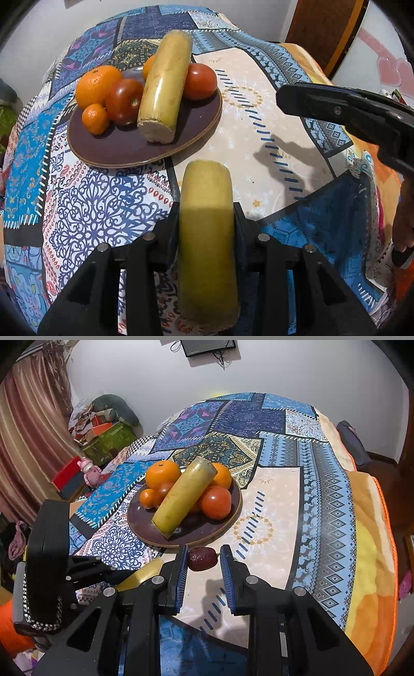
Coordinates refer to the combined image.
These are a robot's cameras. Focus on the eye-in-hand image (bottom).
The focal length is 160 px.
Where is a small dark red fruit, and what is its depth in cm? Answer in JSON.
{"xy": [201, 559], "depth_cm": 11.2}
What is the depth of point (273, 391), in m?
0.93
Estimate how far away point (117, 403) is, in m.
1.15
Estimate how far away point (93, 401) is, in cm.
111.5
